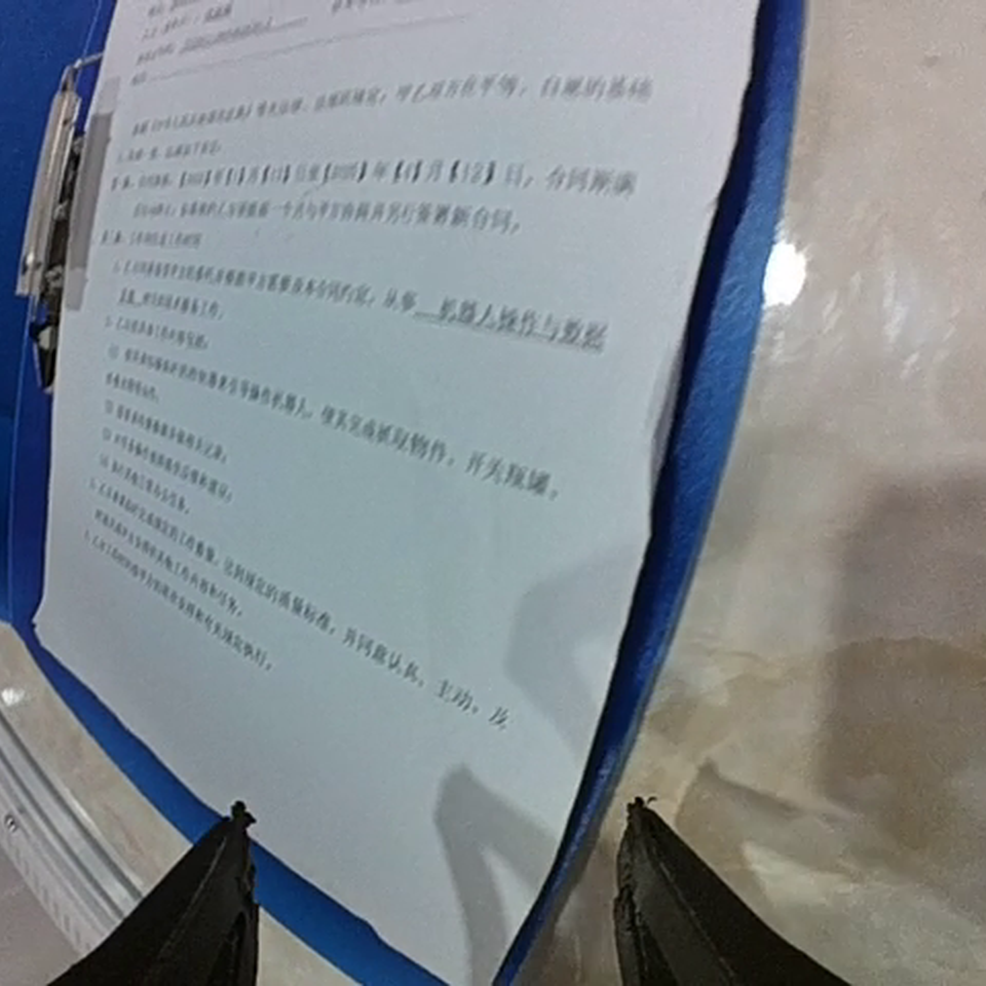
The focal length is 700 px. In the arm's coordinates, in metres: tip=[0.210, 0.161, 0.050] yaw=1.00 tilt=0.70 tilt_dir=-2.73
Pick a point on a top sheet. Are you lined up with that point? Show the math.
Top sheet: at (378, 288)
Going straight down, the gripper lands at: (554, 752)
Gap right in the picture ≈ -0.038 m
Gap up in the picture ≈ 0.091 m
Picture right, in the arm's axes = (cos(yaw), sin(yaw)) = (cos(1.00), sin(1.00)) = (0.540, 0.841)
Picture up, in the arm's axes = (-sin(yaw), cos(yaw)) = (-0.841, 0.540)
Move = gap right × picture right + gap up × picture up = -0.038 × (0.540, 0.841) + 0.091 × (-0.841, 0.540) = (-0.097, 0.017) m
Goal = tip + move = (0.210, 0.161) + (-0.097, 0.017) = (0.113, 0.178) m
Length of the move = √((-0.097)² + 0.017²) = 0.098 m
Lined up (within 0.02 m)? 0.098 ≥ 0.02, so no
